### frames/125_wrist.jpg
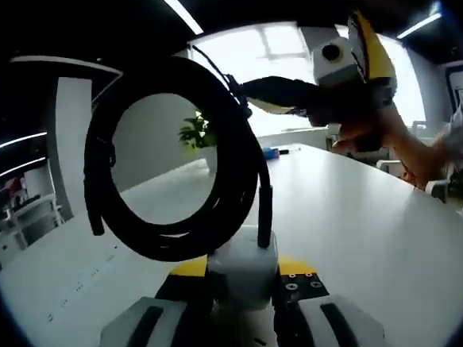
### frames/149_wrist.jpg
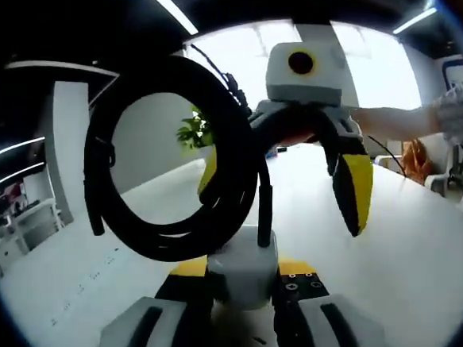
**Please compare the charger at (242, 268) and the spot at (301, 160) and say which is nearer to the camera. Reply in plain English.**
It's the charger at (242, 268).

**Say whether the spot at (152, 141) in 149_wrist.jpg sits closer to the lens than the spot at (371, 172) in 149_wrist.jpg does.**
No

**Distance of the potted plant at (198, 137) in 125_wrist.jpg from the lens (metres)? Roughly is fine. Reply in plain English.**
I'd estimate 0.81 m.

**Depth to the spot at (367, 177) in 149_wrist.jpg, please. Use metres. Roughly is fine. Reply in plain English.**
Roughly 0.08 m from the viewpoint.

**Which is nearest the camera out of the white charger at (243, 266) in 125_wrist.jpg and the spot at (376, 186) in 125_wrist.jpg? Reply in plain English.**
The white charger at (243, 266) in 125_wrist.jpg, by the look of it.

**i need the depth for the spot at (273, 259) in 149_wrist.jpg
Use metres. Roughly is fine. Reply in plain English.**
About 0.08 m.

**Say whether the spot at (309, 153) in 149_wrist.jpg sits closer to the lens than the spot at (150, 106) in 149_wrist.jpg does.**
Yes

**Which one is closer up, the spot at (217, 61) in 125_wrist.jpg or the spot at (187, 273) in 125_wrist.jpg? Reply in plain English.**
The spot at (187, 273) in 125_wrist.jpg, I think.

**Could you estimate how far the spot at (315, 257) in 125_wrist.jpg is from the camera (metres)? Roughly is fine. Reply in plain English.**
Maybe 0.16 m.

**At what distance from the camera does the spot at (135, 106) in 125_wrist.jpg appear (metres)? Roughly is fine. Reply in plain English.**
Somewhere near 2.36 m.

